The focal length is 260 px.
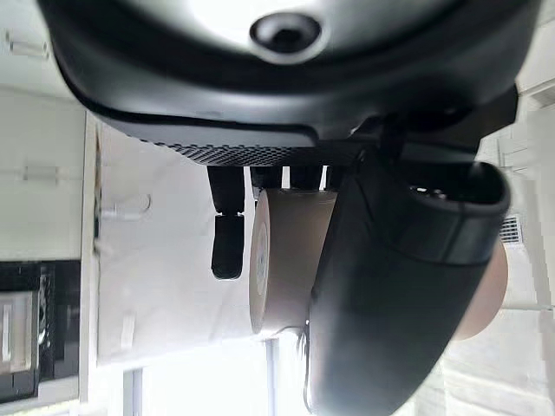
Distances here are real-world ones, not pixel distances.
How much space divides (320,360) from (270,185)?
0.288 feet

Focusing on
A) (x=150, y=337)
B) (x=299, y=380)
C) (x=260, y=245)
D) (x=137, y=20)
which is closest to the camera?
(x=137, y=20)

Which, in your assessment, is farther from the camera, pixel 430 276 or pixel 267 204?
pixel 267 204

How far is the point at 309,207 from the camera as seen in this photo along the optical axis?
0.386 feet

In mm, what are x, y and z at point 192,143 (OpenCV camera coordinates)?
(-27, -21, 73)

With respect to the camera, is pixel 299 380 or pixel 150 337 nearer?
pixel 299 380

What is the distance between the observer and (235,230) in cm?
15.7

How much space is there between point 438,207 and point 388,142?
0.77 inches

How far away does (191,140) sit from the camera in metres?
0.07

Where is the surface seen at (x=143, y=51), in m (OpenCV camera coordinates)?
(-0.027, -0.031, 0.049)

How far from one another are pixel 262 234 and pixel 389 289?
7.2 centimetres

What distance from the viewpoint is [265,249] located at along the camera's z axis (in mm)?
115

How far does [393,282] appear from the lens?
0.214 ft

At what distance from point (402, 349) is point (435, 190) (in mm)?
44

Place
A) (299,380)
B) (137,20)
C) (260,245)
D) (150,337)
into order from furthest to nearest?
(150,337) > (260,245) > (299,380) > (137,20)

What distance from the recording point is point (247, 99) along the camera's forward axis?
0.184ft

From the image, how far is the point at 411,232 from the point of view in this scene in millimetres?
59

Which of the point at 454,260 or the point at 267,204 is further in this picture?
the point at 267,204

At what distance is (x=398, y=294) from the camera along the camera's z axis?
0.07 m

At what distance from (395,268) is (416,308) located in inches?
0.51

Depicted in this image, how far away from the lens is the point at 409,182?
0.203 feet

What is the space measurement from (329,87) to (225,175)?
103 mm

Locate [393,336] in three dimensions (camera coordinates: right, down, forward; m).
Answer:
(0.028, 0.032, 0.071)
